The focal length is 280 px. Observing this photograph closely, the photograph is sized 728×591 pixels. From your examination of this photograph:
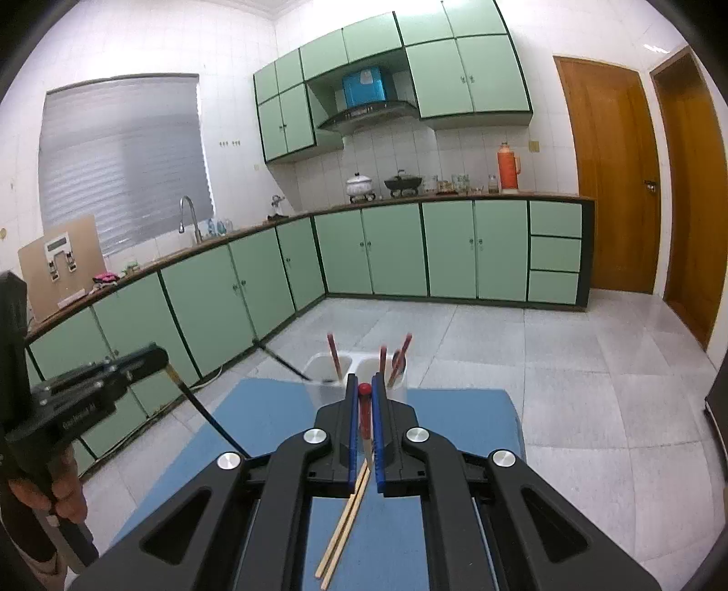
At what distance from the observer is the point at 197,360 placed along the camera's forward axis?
4.589ft

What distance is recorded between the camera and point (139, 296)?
106.9 cm

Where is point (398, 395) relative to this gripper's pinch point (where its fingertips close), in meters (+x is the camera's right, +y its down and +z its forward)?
(0.045, 0.078, 0.228)

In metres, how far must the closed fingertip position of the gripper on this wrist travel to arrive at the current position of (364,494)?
0.282

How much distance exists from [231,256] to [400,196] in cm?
134.4

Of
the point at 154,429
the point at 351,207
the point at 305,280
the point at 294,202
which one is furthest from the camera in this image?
the point at 294,202

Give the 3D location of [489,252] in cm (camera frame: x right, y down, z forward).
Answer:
(82.7, -37.0, 168.4)

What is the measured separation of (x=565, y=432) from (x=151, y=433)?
1.932 m

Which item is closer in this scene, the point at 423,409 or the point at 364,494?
the point at 364,494

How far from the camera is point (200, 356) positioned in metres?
1.415

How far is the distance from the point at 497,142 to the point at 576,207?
2.904 feet

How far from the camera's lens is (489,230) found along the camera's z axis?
63.84 inches

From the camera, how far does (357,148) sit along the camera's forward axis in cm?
229.5

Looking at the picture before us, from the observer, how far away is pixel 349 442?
0.075 m

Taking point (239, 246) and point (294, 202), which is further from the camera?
point (294, 202)

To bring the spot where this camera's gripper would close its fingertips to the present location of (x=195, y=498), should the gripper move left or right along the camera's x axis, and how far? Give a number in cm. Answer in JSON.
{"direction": "left", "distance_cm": 4.1}

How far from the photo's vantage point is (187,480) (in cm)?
33.5

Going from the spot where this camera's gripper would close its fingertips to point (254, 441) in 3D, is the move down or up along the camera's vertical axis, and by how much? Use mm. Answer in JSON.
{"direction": "down", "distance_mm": 196}

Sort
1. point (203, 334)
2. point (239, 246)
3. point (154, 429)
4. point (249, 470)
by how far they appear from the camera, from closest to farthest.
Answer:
point (249, 470)
point (154, 429)
point (203, 334)
point (239, 246)

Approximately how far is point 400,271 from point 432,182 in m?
0.708

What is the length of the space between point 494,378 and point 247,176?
245.9 centimetres

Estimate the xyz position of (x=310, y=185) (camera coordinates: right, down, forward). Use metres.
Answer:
(-0.567, -1.299, 2.698)

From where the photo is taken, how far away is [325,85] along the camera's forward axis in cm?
189.4

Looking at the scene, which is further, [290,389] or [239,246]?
[239,246]

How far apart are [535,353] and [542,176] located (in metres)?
1.435

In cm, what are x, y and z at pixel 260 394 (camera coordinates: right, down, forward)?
(-22.4, 18.3, 55.2)

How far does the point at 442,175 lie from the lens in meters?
2.082
